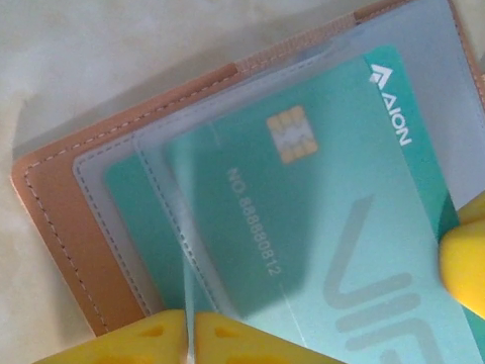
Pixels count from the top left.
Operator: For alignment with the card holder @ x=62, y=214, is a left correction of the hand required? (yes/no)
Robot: Yes.
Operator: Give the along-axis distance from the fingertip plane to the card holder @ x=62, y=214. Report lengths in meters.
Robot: 0.007
